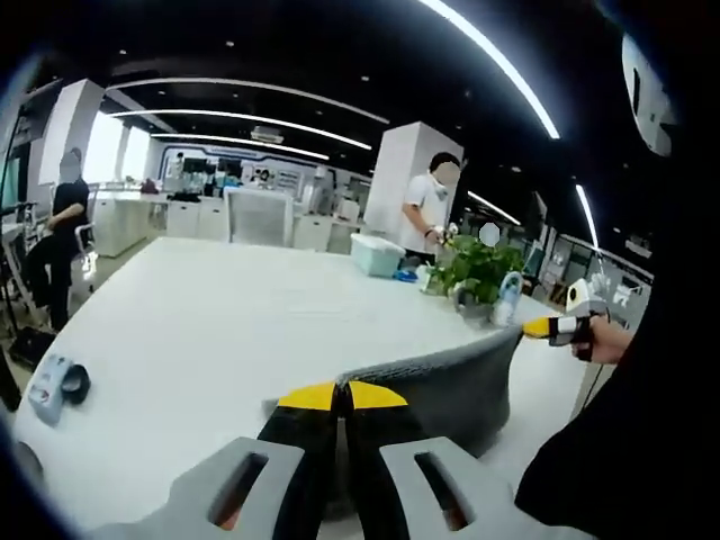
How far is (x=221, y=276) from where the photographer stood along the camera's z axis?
630mm

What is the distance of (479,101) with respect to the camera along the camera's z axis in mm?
2073

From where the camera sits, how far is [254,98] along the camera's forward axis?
10.623 ft

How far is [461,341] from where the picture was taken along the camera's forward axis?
23.10 inches

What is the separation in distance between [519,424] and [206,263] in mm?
936

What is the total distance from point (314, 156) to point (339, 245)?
3402 millimetres

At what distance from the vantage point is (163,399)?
208 mm

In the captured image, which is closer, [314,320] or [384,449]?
[384,449]

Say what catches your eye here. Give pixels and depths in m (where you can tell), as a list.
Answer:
- grey towel (450, 388)
- pale green bin (377, 255): 0.965 m
- white shirt (429, 208): 1.732 m
- table (214, 326): 0.402 m
- leafy potted plant (479, 270): 0.773 m

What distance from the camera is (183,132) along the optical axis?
4064 mm

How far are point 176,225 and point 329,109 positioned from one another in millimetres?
3314

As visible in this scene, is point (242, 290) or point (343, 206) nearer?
point (242, 290)

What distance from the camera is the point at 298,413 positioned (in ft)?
0.247

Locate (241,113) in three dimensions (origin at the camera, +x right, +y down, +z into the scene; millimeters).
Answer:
(-2304, -3386, 3787)

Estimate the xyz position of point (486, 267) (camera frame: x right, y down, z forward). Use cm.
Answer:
(48.7, -2.4, 75.5)

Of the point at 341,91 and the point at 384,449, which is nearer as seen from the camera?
the point at 384,449

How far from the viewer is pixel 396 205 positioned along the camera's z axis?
133.67 inches

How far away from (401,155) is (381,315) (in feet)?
11.292
